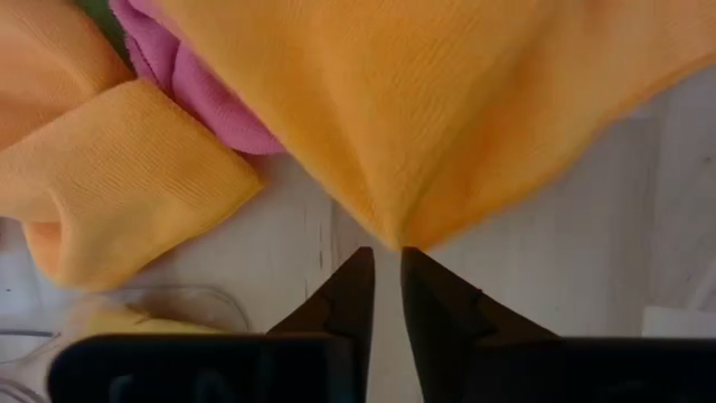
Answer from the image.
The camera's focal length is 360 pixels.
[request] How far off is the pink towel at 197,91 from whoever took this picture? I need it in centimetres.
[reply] 16.2 cm
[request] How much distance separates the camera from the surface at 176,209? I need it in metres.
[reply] 0.180 m
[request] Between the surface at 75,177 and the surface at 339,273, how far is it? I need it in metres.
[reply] 0.154 m
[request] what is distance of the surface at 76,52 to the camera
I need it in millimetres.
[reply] 174 mm
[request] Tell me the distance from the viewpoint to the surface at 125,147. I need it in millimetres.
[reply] 165 mm
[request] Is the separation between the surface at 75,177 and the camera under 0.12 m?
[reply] Nope
